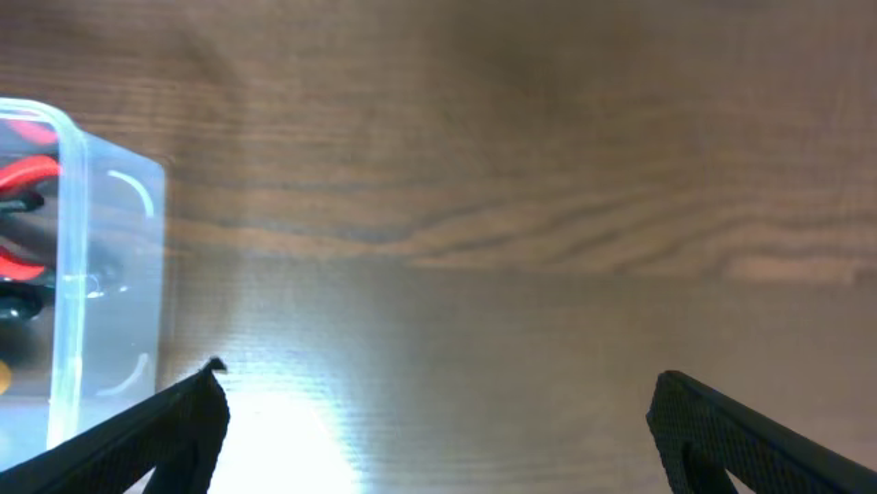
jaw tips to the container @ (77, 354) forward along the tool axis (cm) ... 8.7
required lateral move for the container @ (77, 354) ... left
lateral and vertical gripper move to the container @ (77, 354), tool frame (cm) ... 16.2 left, 5.6 down
